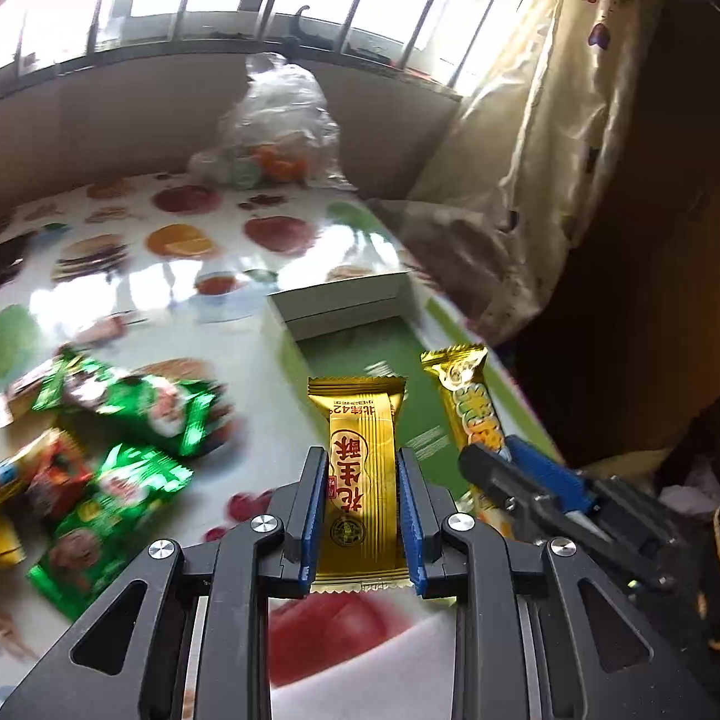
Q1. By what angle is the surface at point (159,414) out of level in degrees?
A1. 15 degrees

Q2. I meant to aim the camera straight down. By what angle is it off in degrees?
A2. 42 degrees

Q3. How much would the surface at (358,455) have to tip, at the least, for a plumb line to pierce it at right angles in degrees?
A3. 18 degrees

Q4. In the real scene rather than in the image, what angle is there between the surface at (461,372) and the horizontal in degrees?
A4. 37 degrees

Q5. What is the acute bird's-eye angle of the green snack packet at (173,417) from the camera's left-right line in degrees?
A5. 1 degree

